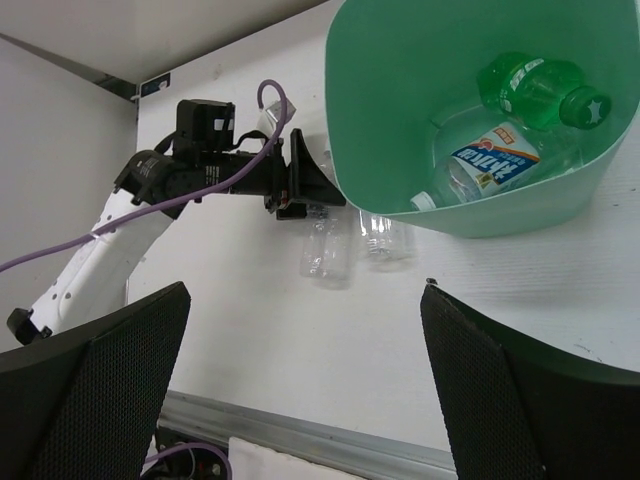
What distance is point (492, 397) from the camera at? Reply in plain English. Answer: 8.6 centimeters or so.
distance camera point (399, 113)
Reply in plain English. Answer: The camera is 44.3 centimeters from point (399, 113).
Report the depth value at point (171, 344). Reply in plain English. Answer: Somewhere near 13.3 centimeters.
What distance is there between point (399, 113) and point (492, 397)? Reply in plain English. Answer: roughly 40.5 centimeters
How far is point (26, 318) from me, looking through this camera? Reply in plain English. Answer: Its depth is about 44.2 centimeters.
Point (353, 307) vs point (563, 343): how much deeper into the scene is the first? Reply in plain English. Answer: Just about 14.6 centimeters.
